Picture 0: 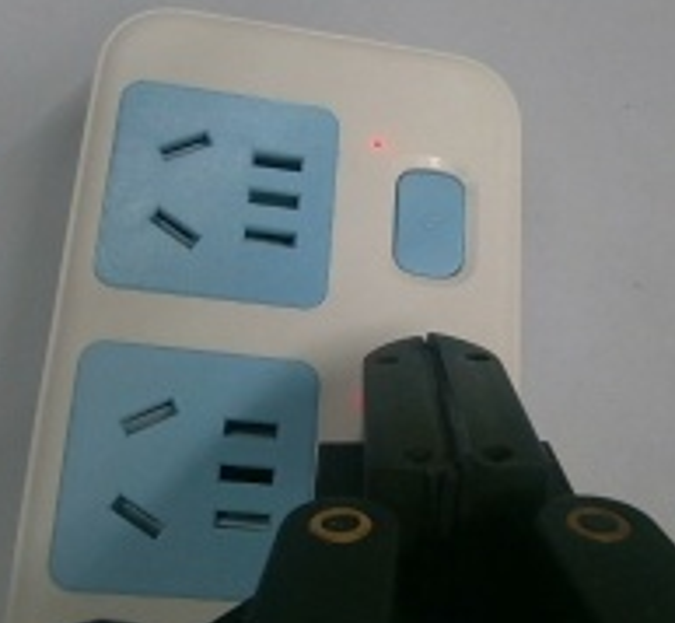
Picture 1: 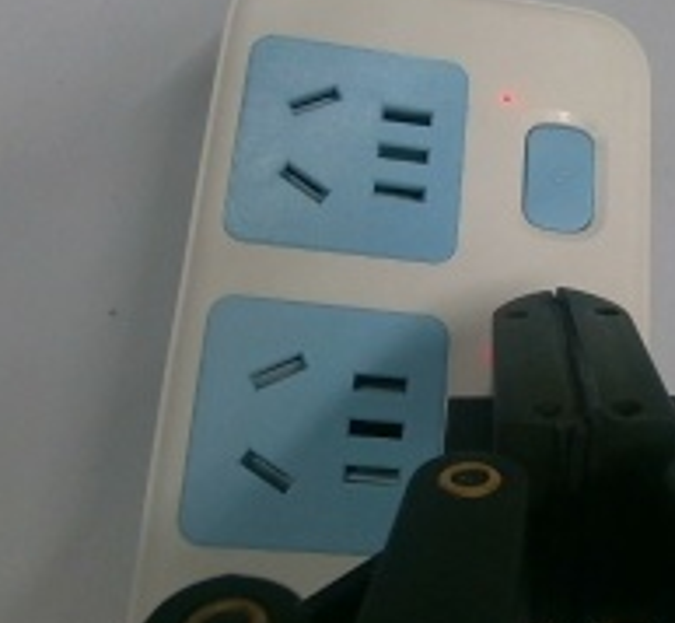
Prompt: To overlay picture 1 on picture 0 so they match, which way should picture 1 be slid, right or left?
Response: Left

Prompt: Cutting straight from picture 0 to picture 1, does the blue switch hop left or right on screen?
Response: Right

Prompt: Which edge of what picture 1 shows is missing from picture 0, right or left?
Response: Left

